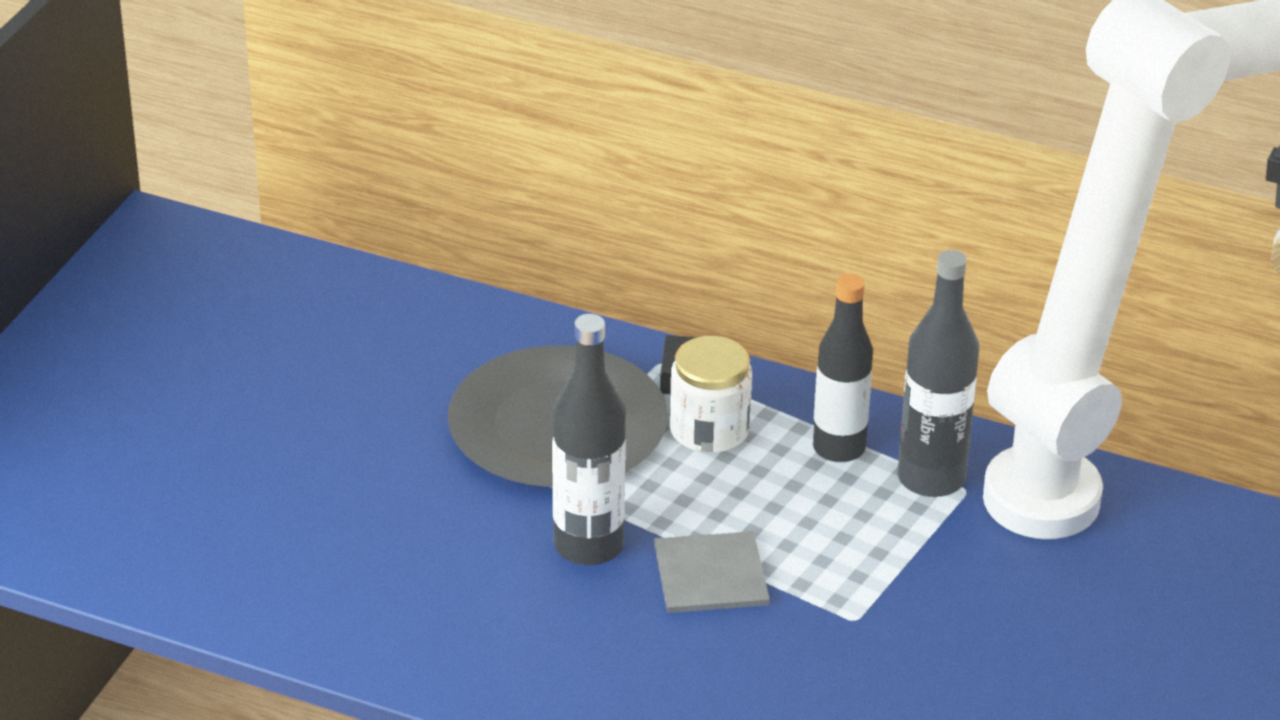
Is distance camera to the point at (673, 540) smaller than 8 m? Yes
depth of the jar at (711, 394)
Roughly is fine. 3.4 m
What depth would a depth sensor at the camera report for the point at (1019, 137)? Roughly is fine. 5.2 m
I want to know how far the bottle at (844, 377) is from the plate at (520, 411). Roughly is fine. 0.4 m
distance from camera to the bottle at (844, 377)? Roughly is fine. 3.4 m
